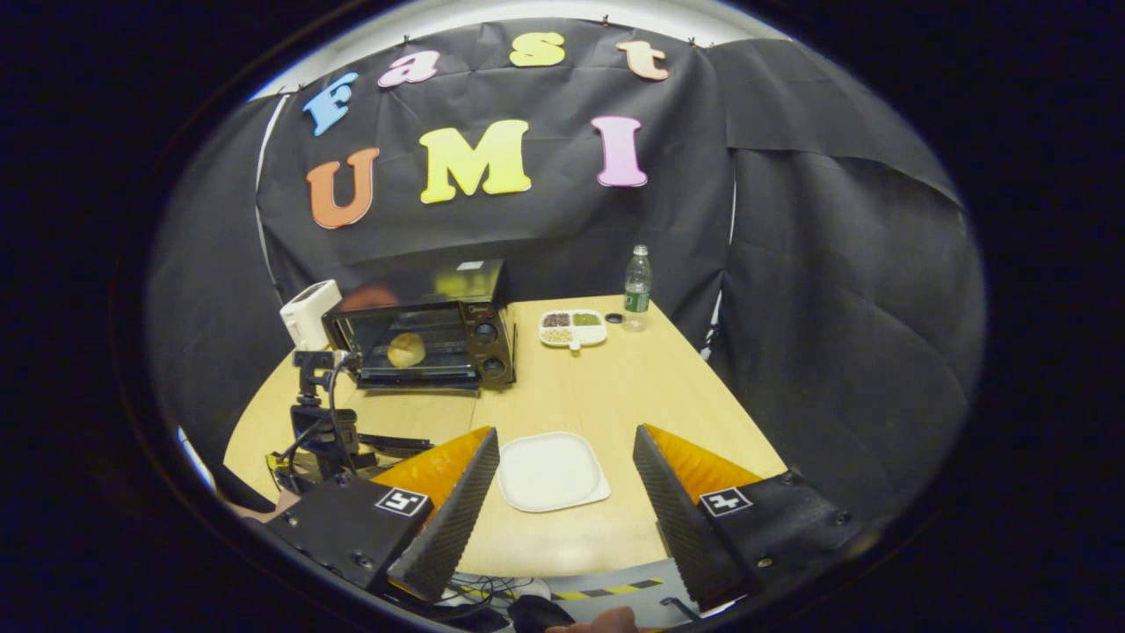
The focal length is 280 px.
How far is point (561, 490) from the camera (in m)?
0.306
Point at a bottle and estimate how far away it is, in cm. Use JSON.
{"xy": [638, 273], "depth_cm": 59.7}
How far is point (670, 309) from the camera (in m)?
1.021
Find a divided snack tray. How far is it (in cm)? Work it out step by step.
Position in the image: (560, 331)
Opposite edges: (539, 330), (606, 330)
Span in the image = 606 − 539 = 67 px
Physical span ≈ 15.0 cm
Distance from the camera = focal length × physical span ÷ span in the image = 280 × 15.0 ÷ 67 = 62.7 cm
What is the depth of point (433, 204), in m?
0.762
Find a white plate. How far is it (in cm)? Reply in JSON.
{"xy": [548, 473], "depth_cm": 33.1}
